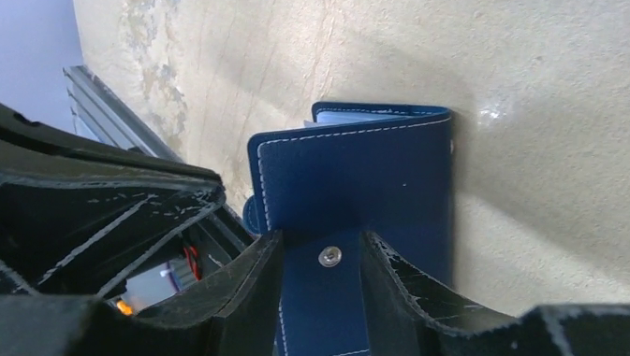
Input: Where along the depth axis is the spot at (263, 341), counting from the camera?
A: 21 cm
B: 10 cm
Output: B
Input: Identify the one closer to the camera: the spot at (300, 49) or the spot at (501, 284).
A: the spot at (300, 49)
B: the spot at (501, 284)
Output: B
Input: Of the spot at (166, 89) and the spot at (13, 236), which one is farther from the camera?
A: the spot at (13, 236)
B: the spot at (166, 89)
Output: B
